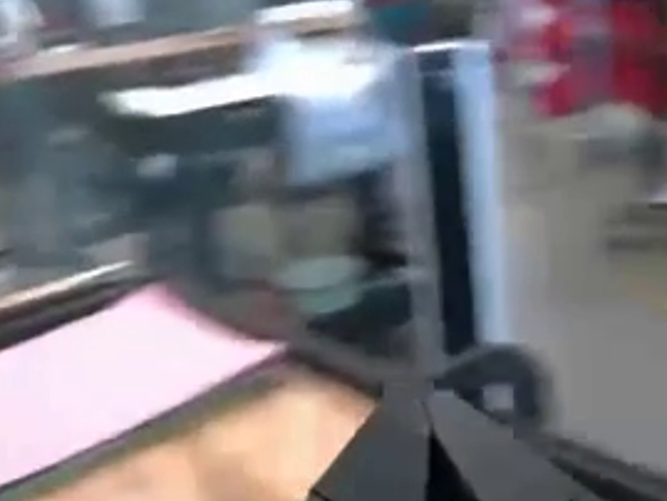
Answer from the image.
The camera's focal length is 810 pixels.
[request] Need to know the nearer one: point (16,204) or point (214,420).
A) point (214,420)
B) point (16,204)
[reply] A)
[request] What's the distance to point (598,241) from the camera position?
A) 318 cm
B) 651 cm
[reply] A)
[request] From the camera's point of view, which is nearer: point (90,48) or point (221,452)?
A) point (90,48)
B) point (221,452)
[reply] B)
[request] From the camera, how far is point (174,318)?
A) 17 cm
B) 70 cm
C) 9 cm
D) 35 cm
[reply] B)
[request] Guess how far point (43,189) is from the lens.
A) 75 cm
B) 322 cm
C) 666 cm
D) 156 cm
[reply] B)
